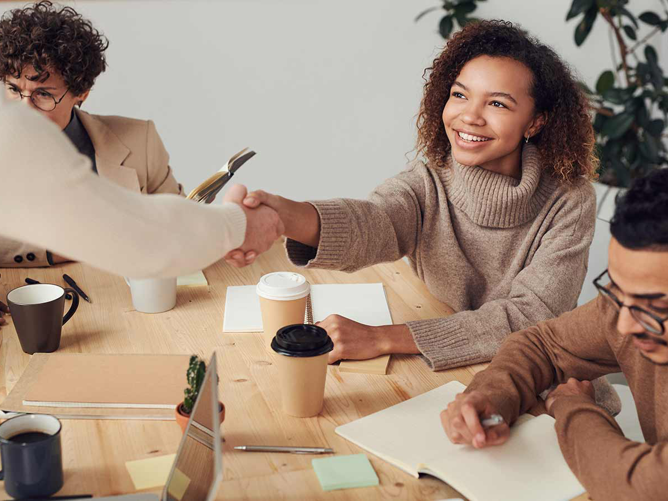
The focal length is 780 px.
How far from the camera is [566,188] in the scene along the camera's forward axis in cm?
167

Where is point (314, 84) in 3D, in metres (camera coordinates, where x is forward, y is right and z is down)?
(3.82, -0.10, -0.82)

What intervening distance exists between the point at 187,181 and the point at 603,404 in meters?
2.72

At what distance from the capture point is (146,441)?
1.10 metres

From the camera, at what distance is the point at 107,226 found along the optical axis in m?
0.86

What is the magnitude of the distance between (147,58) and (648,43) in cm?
255

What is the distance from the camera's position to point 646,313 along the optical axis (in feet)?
3.34

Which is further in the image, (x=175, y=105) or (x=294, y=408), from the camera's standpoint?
(x=175, y=105)

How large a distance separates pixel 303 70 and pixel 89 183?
10.0 feet

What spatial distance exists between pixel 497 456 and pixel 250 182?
296cm

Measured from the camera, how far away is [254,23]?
12.0 feet

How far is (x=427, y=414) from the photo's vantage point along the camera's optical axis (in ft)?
3.91

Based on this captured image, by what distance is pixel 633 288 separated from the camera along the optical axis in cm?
103

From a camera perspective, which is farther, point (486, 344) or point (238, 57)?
point (238, 57)

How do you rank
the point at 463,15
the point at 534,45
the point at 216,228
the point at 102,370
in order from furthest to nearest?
1. the point at 463,15
2. the point at 534,45
3. the point at 102,370
4. the point at 216,228

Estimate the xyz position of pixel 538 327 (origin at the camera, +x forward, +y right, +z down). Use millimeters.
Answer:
(1358, 354, 134)

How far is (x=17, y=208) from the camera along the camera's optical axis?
0.79 metres

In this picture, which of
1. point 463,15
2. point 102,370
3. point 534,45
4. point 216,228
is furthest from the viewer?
point 463,15

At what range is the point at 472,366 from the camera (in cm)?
138

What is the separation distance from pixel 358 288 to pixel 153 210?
826mm

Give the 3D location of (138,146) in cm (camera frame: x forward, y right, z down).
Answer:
(213, -54, -29)

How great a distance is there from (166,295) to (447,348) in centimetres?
56

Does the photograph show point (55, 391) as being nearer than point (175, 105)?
Yes
